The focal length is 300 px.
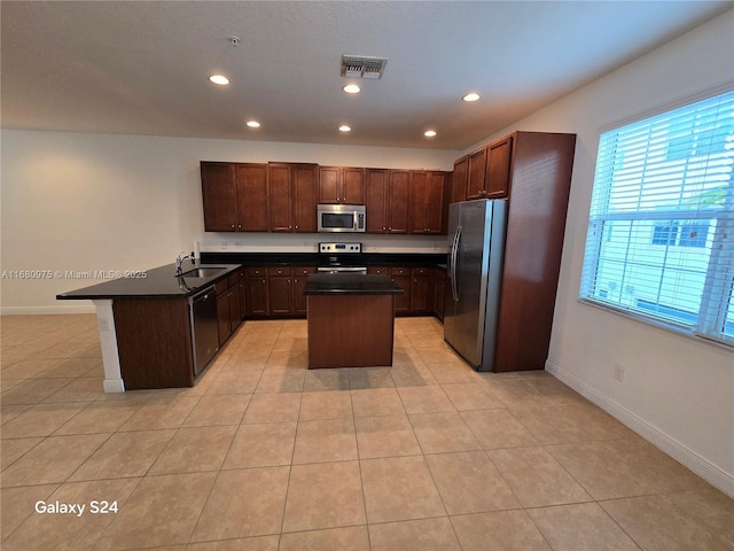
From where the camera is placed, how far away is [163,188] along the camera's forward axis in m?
4.58

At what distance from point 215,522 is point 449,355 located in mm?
2657

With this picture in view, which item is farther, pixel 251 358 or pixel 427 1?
pixel 251 358

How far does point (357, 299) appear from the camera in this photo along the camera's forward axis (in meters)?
3.01

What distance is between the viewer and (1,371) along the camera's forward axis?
2.94m

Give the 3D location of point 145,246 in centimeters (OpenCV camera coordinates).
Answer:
(-350, -46, 470)

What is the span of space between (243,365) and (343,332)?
44.9 inches

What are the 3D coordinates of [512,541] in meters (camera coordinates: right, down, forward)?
(0.70, 1.28, 1.43)

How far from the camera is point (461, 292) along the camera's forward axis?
3355mm

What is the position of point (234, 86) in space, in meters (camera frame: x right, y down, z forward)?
(-1.21, -1.73, 2.73)

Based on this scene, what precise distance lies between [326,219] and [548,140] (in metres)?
2.98

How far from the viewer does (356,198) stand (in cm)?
464

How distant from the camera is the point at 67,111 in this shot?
3.47 meters

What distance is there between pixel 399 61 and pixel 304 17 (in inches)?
30.6

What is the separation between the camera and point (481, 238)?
2.92m

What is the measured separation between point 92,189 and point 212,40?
3.93 meters

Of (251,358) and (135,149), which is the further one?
(135,149)

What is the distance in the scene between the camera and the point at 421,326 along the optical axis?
14.7 feet

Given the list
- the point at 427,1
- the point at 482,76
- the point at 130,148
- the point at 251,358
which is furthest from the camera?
the point at 130,148

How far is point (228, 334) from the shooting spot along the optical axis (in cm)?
374

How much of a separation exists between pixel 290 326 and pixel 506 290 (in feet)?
9.76

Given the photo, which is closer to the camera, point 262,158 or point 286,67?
point 286,67

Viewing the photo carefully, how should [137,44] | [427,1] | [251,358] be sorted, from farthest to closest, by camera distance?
[251,358]
[137,44]
[427,1]
